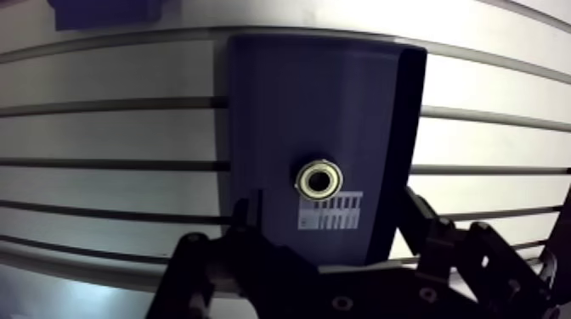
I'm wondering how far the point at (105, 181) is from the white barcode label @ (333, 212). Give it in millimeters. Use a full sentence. The white barcode label @ (333, 212) and the point at (105, 181) sit about 193 millimetres from each other.
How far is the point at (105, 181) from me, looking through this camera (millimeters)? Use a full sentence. The point at (105, 181) has a depth from the camera of 252 millimetres.
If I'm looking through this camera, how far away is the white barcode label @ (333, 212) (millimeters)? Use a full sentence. The white barcode label @ (333, 212) sits 258 millimetres from the camera.
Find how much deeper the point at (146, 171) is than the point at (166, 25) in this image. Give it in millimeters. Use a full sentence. Along the optical axis, the point at (146, 171) lies beyond the point at (166, 25) by 45 millimetres.
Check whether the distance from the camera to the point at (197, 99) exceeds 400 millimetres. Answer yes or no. No
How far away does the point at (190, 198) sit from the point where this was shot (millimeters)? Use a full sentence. In this image, the depth of the point at (190, 198) is roughly 259 millimetres.
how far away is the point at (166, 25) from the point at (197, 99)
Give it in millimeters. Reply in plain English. Straight-line distance, the point at (197, 99) to the point at (166, 25): 60 millimetres.
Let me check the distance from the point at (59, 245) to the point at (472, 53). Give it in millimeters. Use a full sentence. The distance from the point at (59, 245) to the point at (472, 53) is 432 millimetres.
